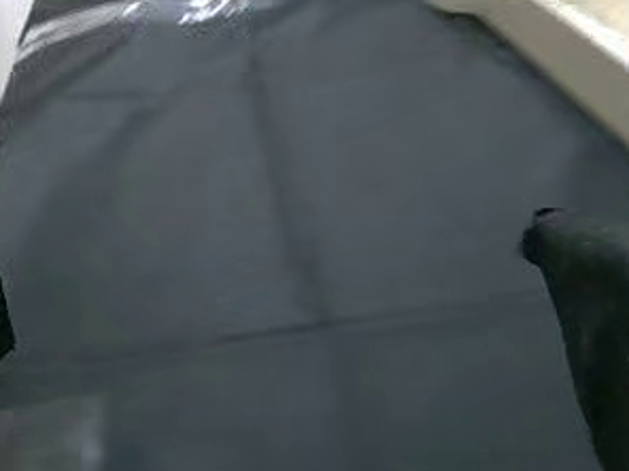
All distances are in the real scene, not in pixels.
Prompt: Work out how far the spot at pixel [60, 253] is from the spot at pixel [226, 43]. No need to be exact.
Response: 0.22 meters

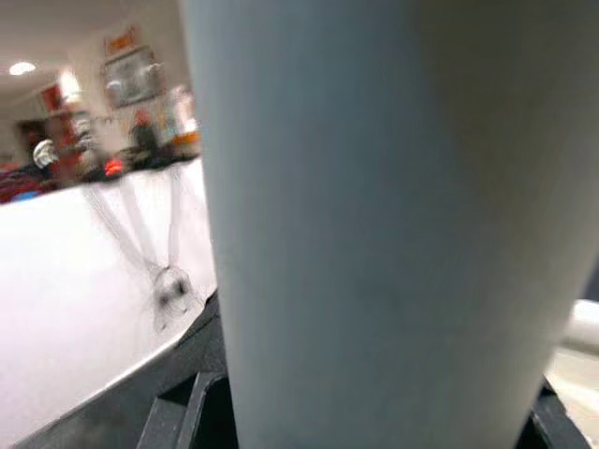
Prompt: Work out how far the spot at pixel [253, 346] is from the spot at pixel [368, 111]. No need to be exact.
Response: 0.04 meters

